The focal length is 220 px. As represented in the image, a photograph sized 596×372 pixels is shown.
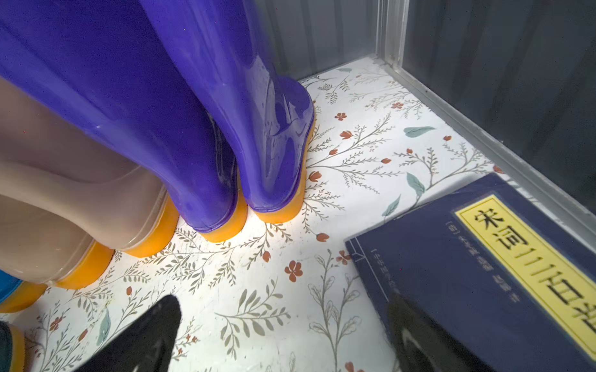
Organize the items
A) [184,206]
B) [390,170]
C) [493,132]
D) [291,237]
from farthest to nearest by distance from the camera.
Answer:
[493,132]
[390,170]
[291,237]
[184,206]

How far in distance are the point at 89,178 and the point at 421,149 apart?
1.060ft

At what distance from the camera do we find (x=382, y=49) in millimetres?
430

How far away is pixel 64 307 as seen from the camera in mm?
225

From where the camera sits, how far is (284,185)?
0.644 ft

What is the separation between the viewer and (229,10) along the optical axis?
0.092 metres

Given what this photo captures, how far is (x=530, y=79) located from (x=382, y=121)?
13.7 centimetres

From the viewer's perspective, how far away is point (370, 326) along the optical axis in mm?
161

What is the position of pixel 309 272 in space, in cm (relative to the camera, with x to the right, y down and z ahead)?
(0.9, 7.1, 19.3)

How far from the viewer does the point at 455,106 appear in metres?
0.333

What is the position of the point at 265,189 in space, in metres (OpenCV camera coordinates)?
(-0.028, 0.003, 0.181)

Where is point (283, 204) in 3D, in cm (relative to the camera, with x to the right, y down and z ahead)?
(-1.5, 1.7, 20.4)

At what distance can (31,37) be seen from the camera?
79mm

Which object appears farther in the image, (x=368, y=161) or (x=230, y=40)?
(x=368, y=161)

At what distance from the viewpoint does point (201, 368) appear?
16.6 cm

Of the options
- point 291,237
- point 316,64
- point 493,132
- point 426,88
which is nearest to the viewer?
point 291,237

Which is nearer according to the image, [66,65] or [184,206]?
[66,65]

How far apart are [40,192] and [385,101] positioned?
36.9cm

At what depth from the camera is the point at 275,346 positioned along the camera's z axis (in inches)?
6.51

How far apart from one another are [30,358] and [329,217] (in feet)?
1.055

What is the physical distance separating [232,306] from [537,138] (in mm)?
343

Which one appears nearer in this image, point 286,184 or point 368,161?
point 286,184

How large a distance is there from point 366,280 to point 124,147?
0.626ft
